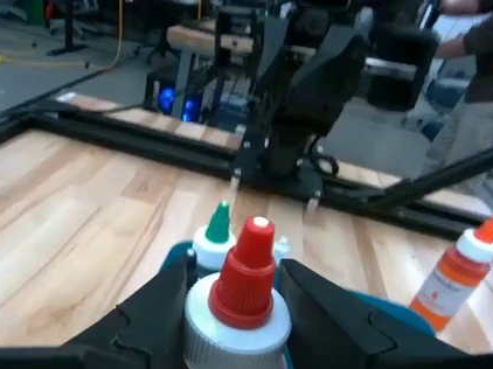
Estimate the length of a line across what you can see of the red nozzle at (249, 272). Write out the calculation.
Physical span ≈ 1.1 cm
Edge pixels: (222, 270), (273, 275)
Apparent span = √((273 - 222)² + (275 - 270)²) = 51 px
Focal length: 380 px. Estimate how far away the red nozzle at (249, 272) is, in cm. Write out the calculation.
Depth = focal length · physical span / apparent span = 380 · 1.1 / 51 = 8.2 cm
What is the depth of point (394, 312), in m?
0.264
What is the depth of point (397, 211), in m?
0.509
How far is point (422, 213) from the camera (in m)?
0.531
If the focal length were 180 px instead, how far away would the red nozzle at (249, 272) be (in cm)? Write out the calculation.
Depth = focal length · physical span / apparent span = 180 · 1.1 / 51 = 3.9 cm
